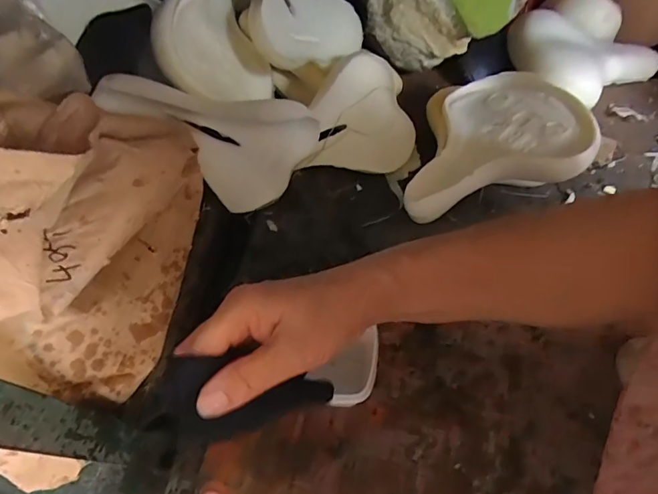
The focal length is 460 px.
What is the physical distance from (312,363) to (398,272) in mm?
75

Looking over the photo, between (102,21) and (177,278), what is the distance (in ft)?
1.061

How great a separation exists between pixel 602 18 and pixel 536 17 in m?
0.123

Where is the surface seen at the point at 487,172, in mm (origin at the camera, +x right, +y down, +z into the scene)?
(196, -92, 570)

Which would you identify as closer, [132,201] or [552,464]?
[132,201]

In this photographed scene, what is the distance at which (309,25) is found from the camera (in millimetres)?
718

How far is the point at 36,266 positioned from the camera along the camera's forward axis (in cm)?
35.2

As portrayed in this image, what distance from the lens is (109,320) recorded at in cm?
43.9

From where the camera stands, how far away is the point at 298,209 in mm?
666

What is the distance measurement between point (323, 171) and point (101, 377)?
0.386 metres

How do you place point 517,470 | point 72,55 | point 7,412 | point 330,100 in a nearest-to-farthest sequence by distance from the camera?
point 7,412 < point 72,55 < point 517,470 < point 330,100

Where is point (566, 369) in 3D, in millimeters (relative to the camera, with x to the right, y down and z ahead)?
(284, 147, 549)

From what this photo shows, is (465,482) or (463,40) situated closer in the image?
(465,482)

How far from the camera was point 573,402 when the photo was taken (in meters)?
0.532

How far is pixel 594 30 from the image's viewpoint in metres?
0.753

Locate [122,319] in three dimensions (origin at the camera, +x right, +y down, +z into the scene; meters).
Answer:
(-0.201, 0.071, 0.448)

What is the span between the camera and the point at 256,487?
1.667ft

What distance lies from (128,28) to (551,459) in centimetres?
66.9

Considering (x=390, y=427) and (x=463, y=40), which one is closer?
(x=390, y=427)

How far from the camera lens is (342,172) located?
2.175ft

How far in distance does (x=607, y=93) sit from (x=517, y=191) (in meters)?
0.275

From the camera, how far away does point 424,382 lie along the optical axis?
0.547 metres

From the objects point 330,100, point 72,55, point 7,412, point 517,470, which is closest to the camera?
point 7,412
